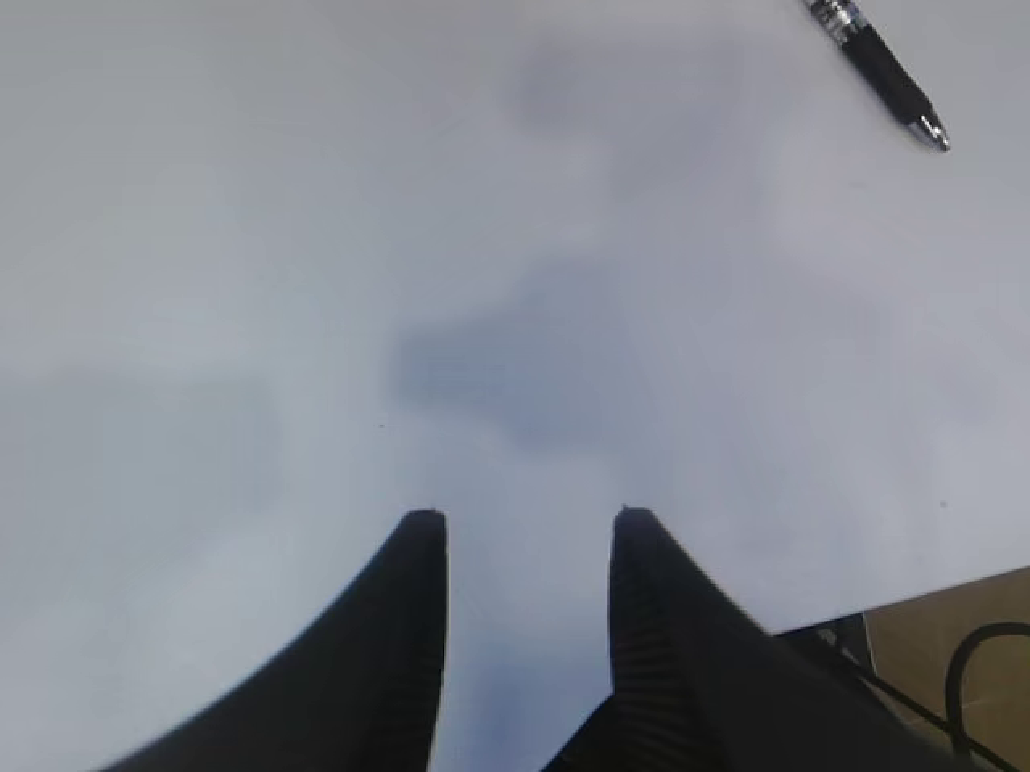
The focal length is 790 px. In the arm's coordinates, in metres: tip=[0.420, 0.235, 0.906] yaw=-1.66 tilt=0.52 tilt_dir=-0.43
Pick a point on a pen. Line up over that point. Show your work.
Pen: pixel (866, 57)
Spot straight below the gripper: (446, 510)
Error right in the image: about 0.146 m
Error up in the image: about 0.161 m
Image right, in the arm's axes = (cos(yaw), sin(yaw)) = (cos(-1.66), sin(-1.66)) = (-0.089, -0.996)
Image up, in the arm's axes = (-sin(yaw), cos(yaw)) = (0.996, -0.089)
Move = error right * image right + error up * image up = 0.146 * (-0.089, -0.996) + 0.161 * (0.996, -0.089) = (0.147, -0.160) m
New position = tip + move = (0.420, 0.235) + (0.147, -0.160) = (0.567, 0.075) m
Distance to move = sqrt(0.147^2 + (-0.160)^2) = 0.217 m
Lined up to begin with (within 0.02 m)? 0.217 >= 0.02, so no
